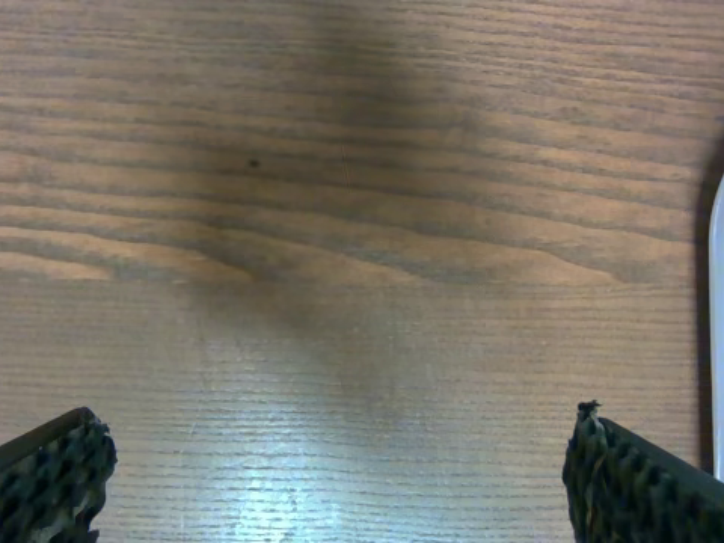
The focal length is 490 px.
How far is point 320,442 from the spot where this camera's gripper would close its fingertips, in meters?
0.120

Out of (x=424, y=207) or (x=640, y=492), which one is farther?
(x=424, y=207)

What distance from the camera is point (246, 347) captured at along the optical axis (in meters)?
0.209

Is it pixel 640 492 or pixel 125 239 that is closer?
pixel 640 492

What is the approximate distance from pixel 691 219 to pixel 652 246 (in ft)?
0.076

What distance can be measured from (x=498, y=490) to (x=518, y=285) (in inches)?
3.51

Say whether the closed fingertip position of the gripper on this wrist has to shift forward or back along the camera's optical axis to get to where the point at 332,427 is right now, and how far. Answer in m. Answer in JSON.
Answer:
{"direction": "forward", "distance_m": 0.114}

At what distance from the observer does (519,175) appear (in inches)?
8.85

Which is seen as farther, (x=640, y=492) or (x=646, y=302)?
(x=646, y=302)

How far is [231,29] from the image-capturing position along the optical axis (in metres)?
0.221

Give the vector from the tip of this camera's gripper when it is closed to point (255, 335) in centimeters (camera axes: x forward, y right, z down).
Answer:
(11.5, -4.2, -0.6)

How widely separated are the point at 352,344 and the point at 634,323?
5.00 inches

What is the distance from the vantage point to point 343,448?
0.209 meters

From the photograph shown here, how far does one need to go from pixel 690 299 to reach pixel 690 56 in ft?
0.379

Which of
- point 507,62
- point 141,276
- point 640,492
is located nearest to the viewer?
point 640,492

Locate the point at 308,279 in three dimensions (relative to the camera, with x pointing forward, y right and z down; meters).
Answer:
(0.214, -0.024, 0.004)

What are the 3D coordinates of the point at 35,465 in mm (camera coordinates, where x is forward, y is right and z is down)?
(74, -51, 30)

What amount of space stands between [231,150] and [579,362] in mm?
181

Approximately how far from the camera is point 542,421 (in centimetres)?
21.6

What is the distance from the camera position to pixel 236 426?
8.12 inches

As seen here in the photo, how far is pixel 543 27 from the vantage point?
9.14 inches

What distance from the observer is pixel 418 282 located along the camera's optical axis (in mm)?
217

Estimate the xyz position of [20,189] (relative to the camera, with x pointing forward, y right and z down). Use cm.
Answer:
(20.8, -15.0, -3.6)

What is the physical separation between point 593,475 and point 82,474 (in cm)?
9.4

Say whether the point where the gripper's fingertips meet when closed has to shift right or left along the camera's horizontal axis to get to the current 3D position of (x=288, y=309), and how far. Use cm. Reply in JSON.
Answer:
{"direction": "left", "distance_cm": 2.7}

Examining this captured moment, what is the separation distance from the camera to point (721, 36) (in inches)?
9.38

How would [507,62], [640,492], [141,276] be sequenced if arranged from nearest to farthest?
[640,492] → [141,276] → [507,62]
